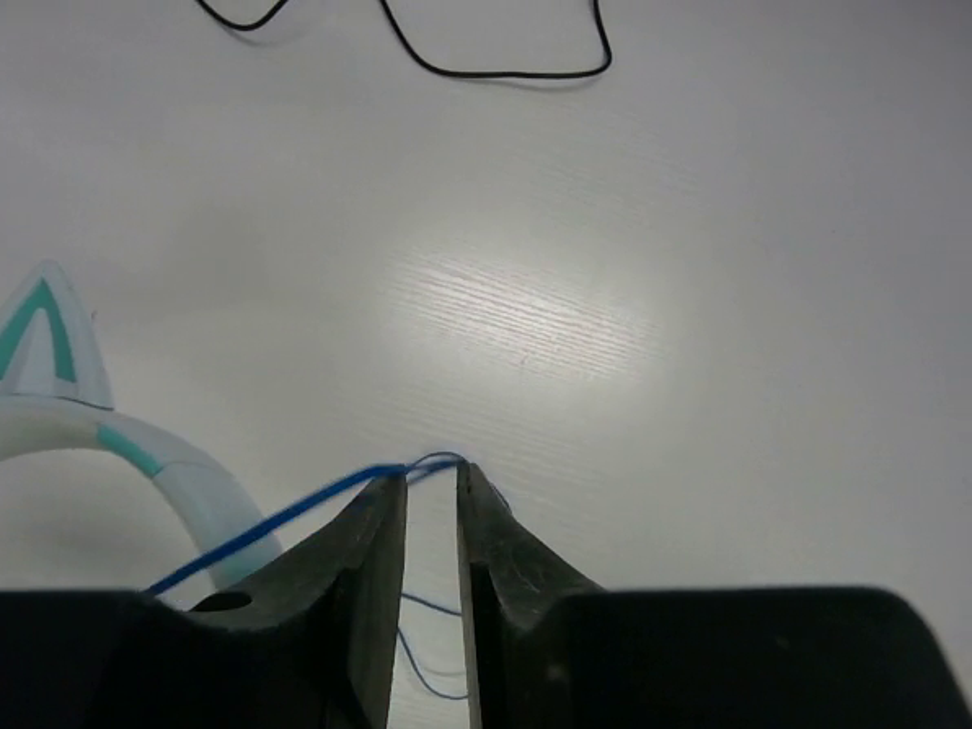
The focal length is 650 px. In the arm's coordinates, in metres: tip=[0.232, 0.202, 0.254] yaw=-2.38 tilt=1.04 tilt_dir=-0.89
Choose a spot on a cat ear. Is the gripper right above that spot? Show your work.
Cat ear: pixel (38, 349)
Spot straight below the gripper: (393, 491)
Gap right in the image ≈ -0.107 m
Gap up in the image ≈ 0.037 m
Image right, in the arm's axes = (cos(yaw), sin(yaw)) = (cos(-2.38), sin(-2.38)) = (-0.724, -0.690)
Image up, in the arm's axes = (-sin(yaw), cos(yaw)) = (0.690, -0.724)
Move = gap right × image right + gap up × image up = -0.107 × (-0.724, -0.690) + 0.037 × (0.690, -0.724) = (0.103, 0.047) m
Goal = tip + move = (0.232, 0.202) + (0.103, 0.047) = (0.335, 0.249) m
Length of the move = √(0.103² + 0.047²) = 0.113 m
Lined up (within 0.02 m)? 0.113 ≥ 0.02, so no
